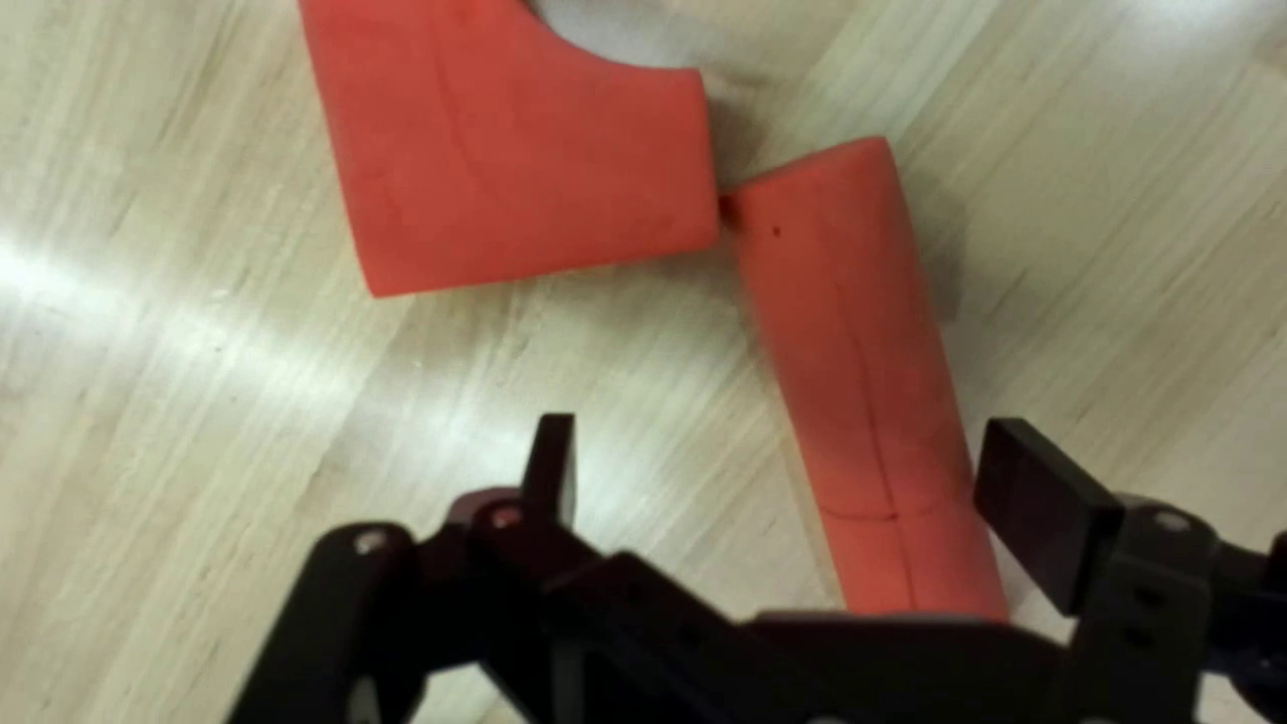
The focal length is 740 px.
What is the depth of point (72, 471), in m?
0.210
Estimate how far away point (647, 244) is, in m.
0.154
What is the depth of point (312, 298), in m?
0.194
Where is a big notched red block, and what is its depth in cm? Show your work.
Location: (525, 162)
Endpoints: (334, 149), (705, 99)
Apparent size = √((705 - 334)² + (149 - 99)²) = 374 px
True size ≈ 7.5 cm
Depth = focal length · true size / apparent size = 740 · 7.5 / 374 = 14.8 cm
